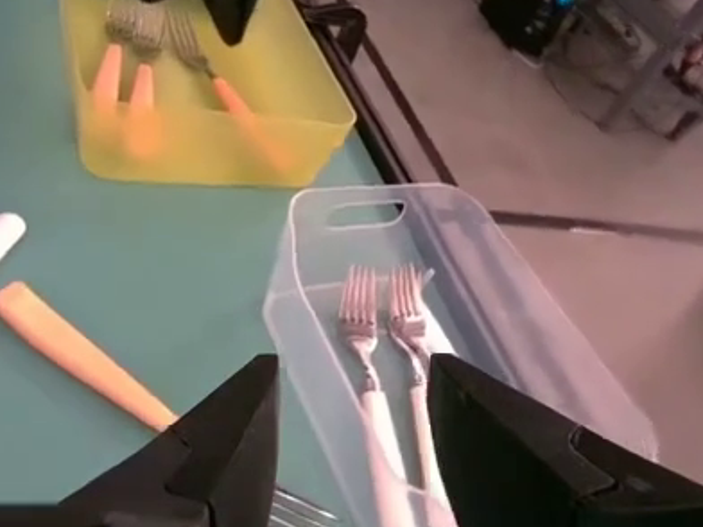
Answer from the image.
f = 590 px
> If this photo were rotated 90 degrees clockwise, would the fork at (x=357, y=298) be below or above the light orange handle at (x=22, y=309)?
Below
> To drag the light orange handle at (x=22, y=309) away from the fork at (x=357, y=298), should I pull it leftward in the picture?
Yes
